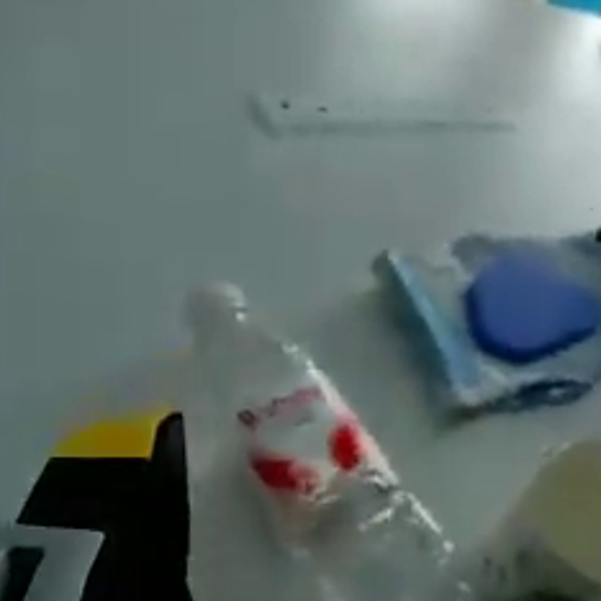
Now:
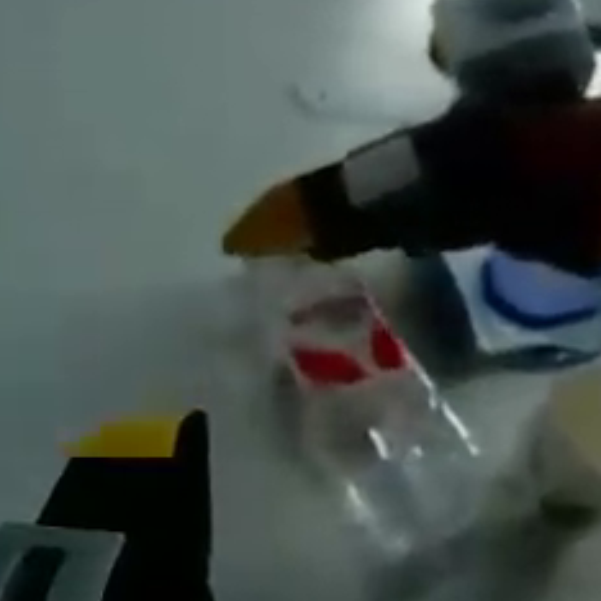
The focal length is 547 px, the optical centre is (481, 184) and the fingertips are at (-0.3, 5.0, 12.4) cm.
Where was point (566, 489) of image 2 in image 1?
[551, 584]
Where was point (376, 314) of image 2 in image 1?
[334, 407]
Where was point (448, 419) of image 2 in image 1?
[418, 514]
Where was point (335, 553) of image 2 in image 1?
out of view
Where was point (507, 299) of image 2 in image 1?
[493, 332]
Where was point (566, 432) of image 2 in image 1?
[545, 532]
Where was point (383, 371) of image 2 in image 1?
[343, 472]
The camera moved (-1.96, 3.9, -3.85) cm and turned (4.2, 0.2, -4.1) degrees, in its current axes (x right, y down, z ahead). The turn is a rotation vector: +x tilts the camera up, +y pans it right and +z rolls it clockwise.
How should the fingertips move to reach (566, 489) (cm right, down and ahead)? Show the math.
In image 1: (551, 584)
Lens distortion: too large to triangulate
Depth ≈ 18.4 cm
Right of the camera ≈ 3.2 cm
Down from the camera ≈ 11.7 cm
Offset = (right, down, depth) − fingertips = (3.2, 11.7, 18.4) − (-0.3, 5.0, 12.4) = (3.5, 6.7, 6.0) cm
Between the fingers? no
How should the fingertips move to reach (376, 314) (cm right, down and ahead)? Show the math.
In image 1: (334, 407)
Lens distortion: too large to triangulate
Depth ≈ 22.5 cm
Right of the camera ≈ -4.5 cm
Down from the camera ≈ 5.6 cm
Offset = (right, down, depth) − fingertips = (-4.5, 5.6, 22.5) − (-0.3, 5.0, 12.4) = (-4.2, 0.6, 10.1) cm
Between the fingers? no
